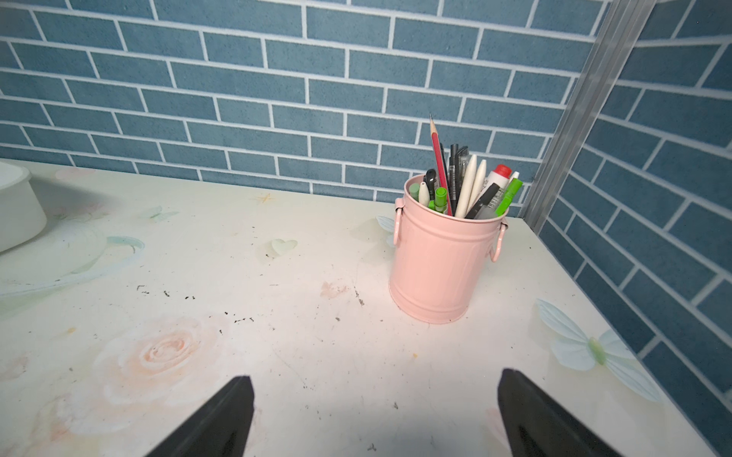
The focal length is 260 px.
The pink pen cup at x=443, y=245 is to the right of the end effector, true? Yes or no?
Yes

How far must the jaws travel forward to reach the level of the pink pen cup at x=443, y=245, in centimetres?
That'd be 13.6 cm.

